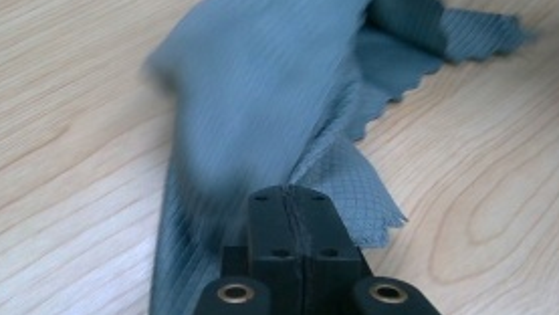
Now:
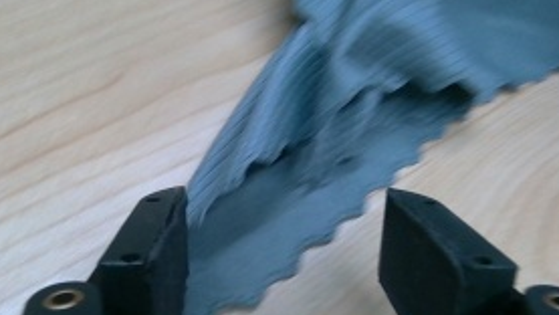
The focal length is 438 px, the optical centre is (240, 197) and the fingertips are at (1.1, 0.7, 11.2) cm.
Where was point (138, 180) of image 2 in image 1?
[90, 224]
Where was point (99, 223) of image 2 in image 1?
[59, 266]
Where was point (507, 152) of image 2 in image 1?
[409, 171]
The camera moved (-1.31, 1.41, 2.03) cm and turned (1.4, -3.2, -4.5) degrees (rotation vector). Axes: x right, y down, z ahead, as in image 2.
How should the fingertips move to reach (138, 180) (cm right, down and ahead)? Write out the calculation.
Same point in image 1: (90, 224)
Lens distortion: small
Corrected for the turn = (90, 224) rotated by (-1.4, 3.2, 4.5) degrees = (115, 223)
Parallax in y = 223 - 180 = 43 px
Pixels from centre = 223 - 197 = 26 px
Depth = (focal length · move down - pixels from centre · move ahead) / parallax = (438 · 1.41 - 26 · 2.03) / 43 = (617.58 - 52.78) / 43 = 564.8 / 43 = 13.1 cm
Right of the camera = (x - centre x) · depth / focal length = (138 - 240) · 13.1 / 438 = -3.1 cm
Down from the camera = (y - centre y) · depth / focal length = (180 - 197) · 13.1 / 438 = -0.5 cm
Offset = (right, down, depth) - fingertips = (-3.1, -0.5, 13.1) - (1.1, 0.7, 11.2) = (-4.2, -1.2, 1.9) cm
Between the fingers? no
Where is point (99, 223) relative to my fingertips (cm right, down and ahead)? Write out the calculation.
Same point in image 1: (59, 266)
Lens distortion: small
Corrected for the turn = (59, 266) rotated by (-1.4, 3.2, 4.5) degrees = (81, 262)
Parallax in y = 262 - 223 = 39 px
Pixels from centre = 262 - 197 = 65 px
Depth = (focal length · move down - pixels from centre · move ahead) / parallax = (438 · 1.41 - 65 · 2.03) / 39 = (617.58 - 131.95) / 39 = 485.63 / 39 = 12.5 cm
Right of the camera = (x - centre x) · depth / focal length = (99 - 240) · 12.5 / 438 = -4.0 cm
Down from the camera = (y - centre y) · depth / focal length = (223 - 197) · 12.5 / 438 = 0.7 cm
Offset = (right, down, depth) - fingertips = (-4.0, 0.7, 12.5) - (1.1, 0.7, 11.2) = (-5.1, 0.0, 1.3) cm
Between the fingers? no
